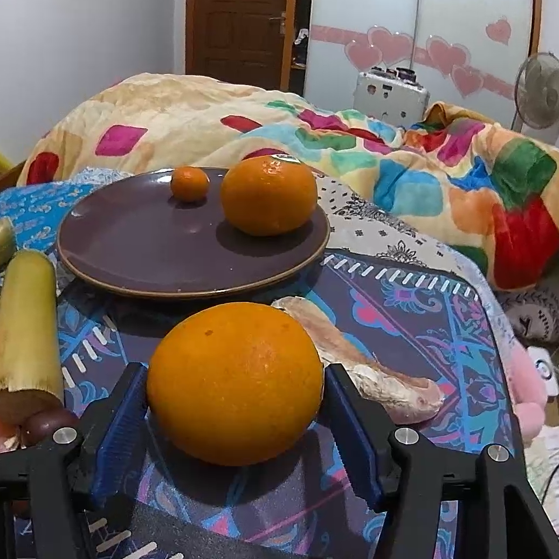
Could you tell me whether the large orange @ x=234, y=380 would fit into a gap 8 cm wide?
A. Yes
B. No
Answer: A
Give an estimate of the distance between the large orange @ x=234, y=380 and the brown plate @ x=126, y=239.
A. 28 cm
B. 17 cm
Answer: B
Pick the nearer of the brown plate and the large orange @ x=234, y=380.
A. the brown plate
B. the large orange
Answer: B
